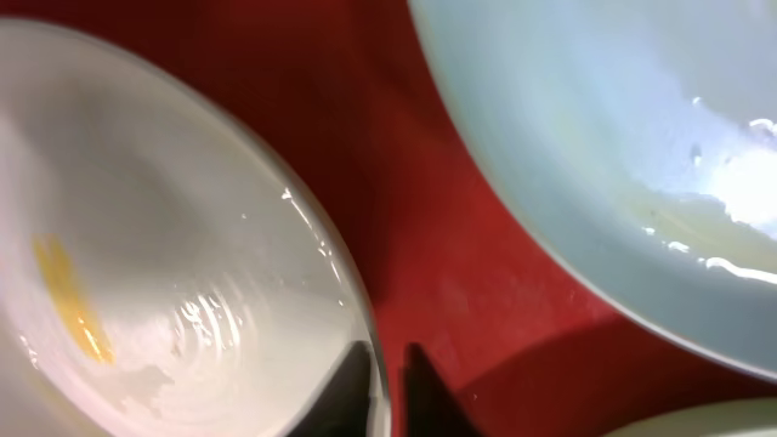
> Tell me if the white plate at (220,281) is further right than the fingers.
no
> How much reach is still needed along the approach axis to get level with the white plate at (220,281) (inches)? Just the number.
1.2
